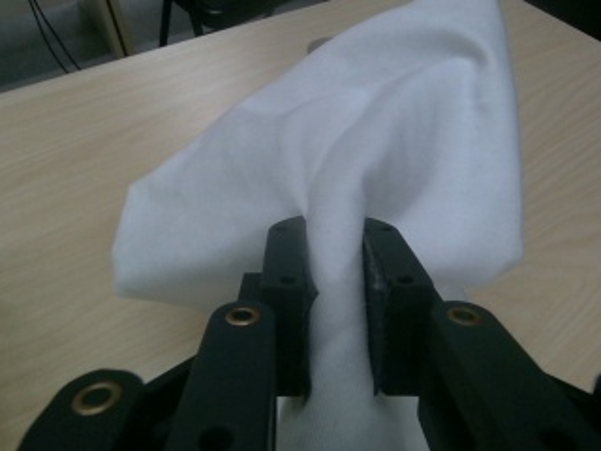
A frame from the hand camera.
| 3D distance between pixel <419, 311> and the cloth at pixel <363, 160> | 5cm |
| camera-to-pixel <192, 158> distance | 14cm |
| range to the cloth at pixel <363, 160> | 11cm |
| pixel <545, 53> distance from pixel <370, 320> | 43cm |
| pixel <419, 311> vs pixel <453, 217> closest | pixel <419, 311> |
| pixel <590, 361> range from camera | 22cm |
| pixel <370, 320> distance from lens | 9cm |
